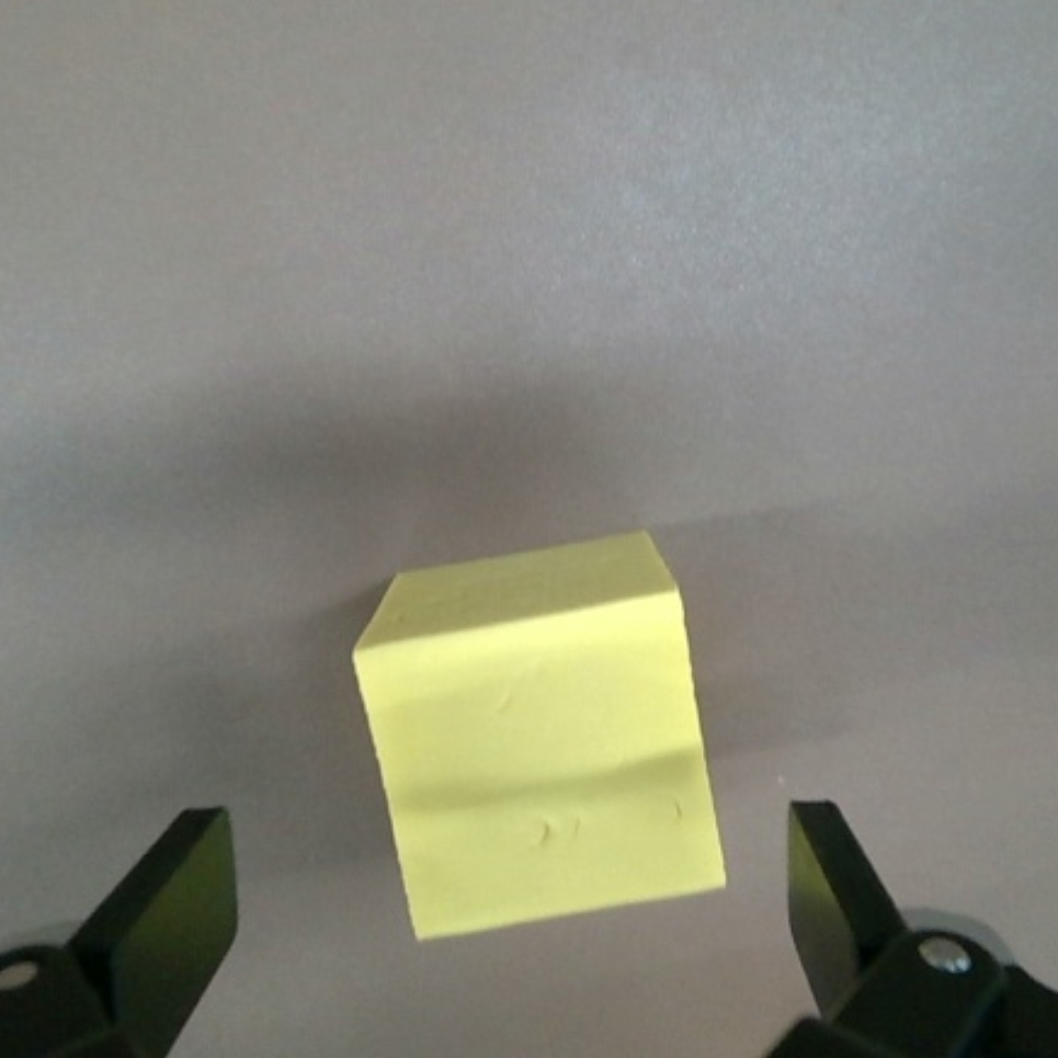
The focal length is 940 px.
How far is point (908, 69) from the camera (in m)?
0.214
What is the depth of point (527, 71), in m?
0.212
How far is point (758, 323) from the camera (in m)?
0.223
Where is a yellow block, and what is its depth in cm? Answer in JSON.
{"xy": [522, 680], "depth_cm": 17.5}
